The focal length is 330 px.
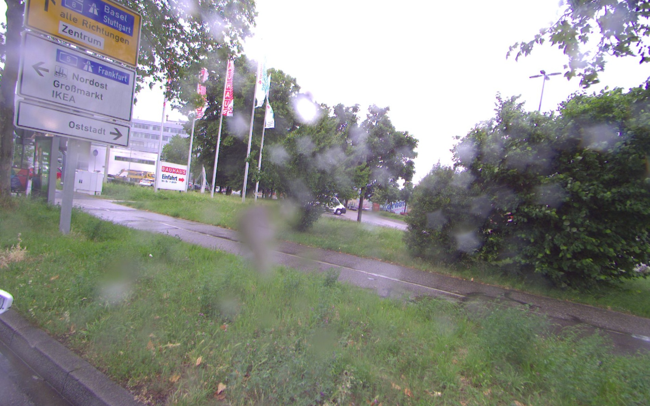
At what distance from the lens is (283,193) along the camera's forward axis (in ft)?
44.7

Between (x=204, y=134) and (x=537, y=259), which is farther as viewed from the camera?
(x=204, y=134)

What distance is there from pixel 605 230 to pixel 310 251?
6.95m

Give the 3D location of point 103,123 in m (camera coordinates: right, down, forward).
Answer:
(-4.78, -1.81, 7.15)

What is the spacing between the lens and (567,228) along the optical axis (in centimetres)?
732

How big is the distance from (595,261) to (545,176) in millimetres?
2209

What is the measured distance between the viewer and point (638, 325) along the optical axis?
6.02 meters

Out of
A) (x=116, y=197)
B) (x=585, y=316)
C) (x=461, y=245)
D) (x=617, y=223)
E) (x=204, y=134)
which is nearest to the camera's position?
(x=585, y=316)

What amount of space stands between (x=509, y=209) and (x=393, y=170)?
10697 mm

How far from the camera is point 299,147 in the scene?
13.3m

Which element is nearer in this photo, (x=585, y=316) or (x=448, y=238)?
(x=585, y=316)

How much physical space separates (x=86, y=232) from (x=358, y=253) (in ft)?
22.1

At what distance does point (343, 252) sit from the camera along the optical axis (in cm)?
1022

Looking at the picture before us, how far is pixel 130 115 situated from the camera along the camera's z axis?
7.54m

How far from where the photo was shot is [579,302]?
7.24 meters

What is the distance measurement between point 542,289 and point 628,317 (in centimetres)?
157

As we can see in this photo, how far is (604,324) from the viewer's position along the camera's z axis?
579cm

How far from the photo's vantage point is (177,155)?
314 inches

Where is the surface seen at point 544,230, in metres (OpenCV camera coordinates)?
(5.22, 0.43, 8.01)

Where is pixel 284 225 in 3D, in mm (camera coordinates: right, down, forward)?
(-1945, 591, 15668)

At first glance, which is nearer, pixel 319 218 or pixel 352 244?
pixel 352 244

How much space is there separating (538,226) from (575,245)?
3.63 ft

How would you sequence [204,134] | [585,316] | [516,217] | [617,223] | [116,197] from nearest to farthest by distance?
[585,316]
[617,223]
[516,217]
[116,197]
[204,134]
